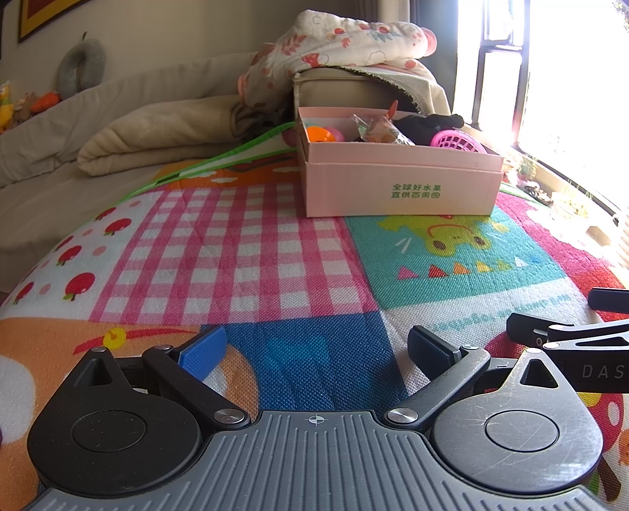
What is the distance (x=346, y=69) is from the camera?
1.300 ft

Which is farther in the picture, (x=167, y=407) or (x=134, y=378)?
(x=134, y=378)

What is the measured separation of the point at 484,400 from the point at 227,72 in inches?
42.95

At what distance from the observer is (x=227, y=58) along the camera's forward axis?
32.53 inches

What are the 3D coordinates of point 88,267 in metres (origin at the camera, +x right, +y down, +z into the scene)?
(-0.194, 0.007, 0.197)

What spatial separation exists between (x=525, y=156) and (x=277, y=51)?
7.733 feet

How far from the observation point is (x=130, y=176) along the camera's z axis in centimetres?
56.5

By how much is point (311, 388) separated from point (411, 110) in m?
0.428

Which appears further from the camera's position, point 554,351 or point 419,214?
point 419,214

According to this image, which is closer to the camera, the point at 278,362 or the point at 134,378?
the point at 134,378

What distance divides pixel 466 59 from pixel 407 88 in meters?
3.409

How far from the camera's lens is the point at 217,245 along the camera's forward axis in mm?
227

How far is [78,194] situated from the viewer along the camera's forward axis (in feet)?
1.731

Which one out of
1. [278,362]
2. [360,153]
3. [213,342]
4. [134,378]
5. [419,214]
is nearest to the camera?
[134,378]

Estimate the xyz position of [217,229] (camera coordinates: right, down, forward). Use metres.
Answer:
(-0.086, -0.026, 0.246)

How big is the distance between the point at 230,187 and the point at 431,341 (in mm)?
278

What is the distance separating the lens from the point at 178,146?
0.578 metres

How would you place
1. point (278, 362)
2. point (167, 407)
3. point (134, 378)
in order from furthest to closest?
point (278, 362) → point (134, 378) → point (167, 407)

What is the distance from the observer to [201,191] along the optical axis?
0.309m

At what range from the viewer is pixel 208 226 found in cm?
25.0

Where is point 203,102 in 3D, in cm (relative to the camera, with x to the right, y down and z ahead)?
(-28.0, -39.2, 62.2)

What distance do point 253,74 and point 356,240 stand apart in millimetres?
451

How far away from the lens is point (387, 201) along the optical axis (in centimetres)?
25.6
